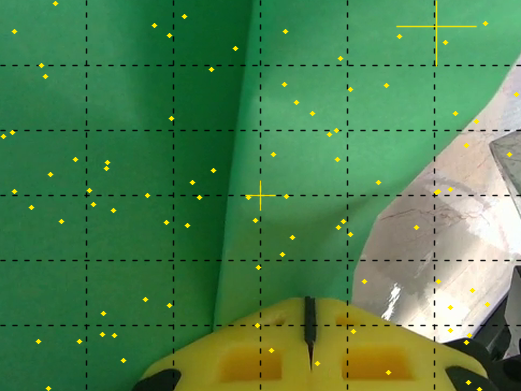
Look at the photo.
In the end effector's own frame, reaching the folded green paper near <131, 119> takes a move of 2.1 cm to the left, 5.6 cm up and 2.2 cm back.
